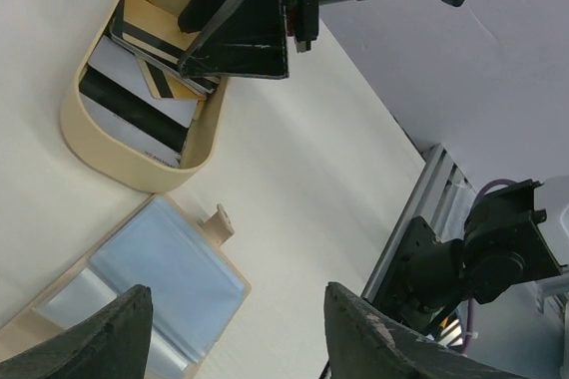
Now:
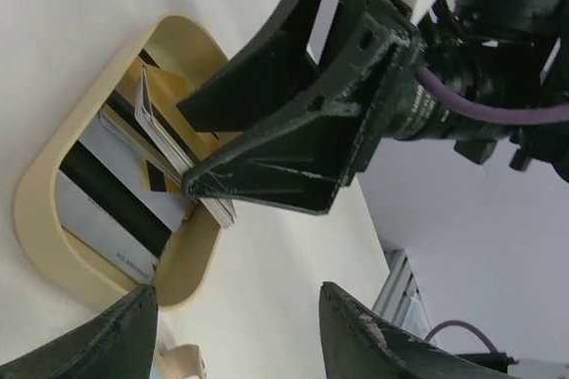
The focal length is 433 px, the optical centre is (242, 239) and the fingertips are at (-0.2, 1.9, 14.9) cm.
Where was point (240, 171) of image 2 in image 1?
[213, 52]
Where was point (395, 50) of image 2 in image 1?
out of view
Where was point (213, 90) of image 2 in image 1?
[195, 0]
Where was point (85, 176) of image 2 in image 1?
[106, 98]
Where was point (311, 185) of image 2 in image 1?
[266, 54]
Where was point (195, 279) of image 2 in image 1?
[209, 143]
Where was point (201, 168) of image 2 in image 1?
[185, 55]
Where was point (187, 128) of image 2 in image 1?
[179, 34]
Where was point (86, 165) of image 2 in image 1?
[104, 89]
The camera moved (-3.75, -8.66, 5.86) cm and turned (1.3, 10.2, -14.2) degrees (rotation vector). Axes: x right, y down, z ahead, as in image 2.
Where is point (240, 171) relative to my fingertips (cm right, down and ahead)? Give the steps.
Same point in image 1: (213, 52)
Lens distortion: small
Without the rotation = (213, 52) rotated by (-1.3, -10.2, 14.2) degrees = (182, 49)
Disparity in y = 49 − 171 = -122 px
Pixels from centre = 49 − 239 = -190 px
Depth = (focal length × move down − pixels from centre × move ahead) / disparity = (433 × (-8.66) − (-190) × 5.86) / (-122) = (-3749.78 − (-1113.4)) / (-122) = -2636.38 / (-122) = 21.6 cm
Right of the camera = (x − centre x) × depth / focal length = (240 − 242) × 21.6 / 433 = -0.1 cm
Down from the camera = (y − centre y) × depth / focal length = (171 − 239) × 21.6 / 433 = -3.4 cm
From the fingertips = (right, down, depth) − fingertips = (-0.1, -3.4, 21.6) − (-0.2, 1.9, 14.9) = (0.1, -5.3, 6.7) cm
Between the fingers? no
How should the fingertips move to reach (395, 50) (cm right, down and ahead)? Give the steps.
Same point in image 1: out of view, so can't triangulate
Depth by eye ≈ 17.5 cm
Right of the camera = (x − centre x) × depth / focal length = (395 − 242) × 17.5 / 433 = 6.2 cm
Down from the camera = (y − centre y) × depth / focal length = (50 − 239) × 17.5 / 433 = -7.6 cm
From the fingertips = (right, down, depth) − fingertips = (6.2, -7.6, 17.5) − (-0.2, 1.9, 14.9) = (6.4, -9.5, 2.6) cm
Between the fingers? no
